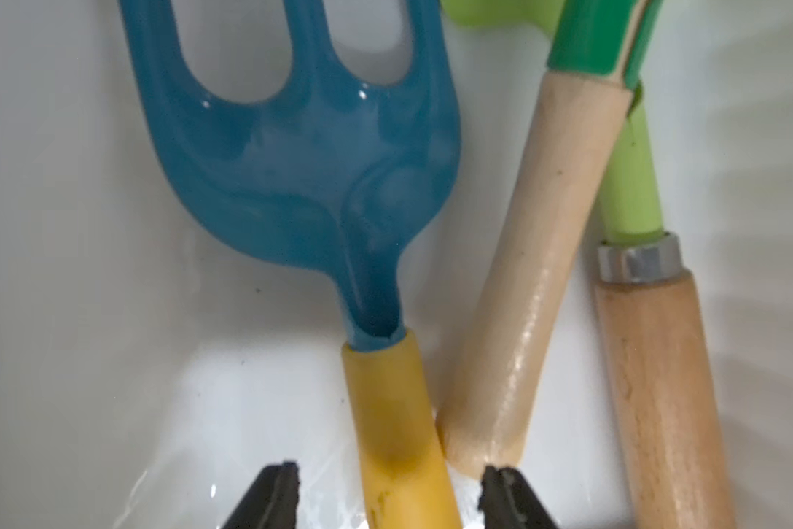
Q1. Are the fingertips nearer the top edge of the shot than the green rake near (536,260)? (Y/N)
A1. N.

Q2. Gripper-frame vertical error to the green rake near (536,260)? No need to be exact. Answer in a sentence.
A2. For the arm to point straight at the green rake near (536,260), its up/down shift in gripper coordinates is 0.03m up.

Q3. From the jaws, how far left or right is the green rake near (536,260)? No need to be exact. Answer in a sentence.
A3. The lateral shift required before the jaws line up with the green rake near (536,260) is 0.03m right.

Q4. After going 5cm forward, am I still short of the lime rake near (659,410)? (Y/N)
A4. N

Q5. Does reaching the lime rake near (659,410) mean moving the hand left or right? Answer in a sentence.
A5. To reach the lime rake near (659,410), the hand has to go right.

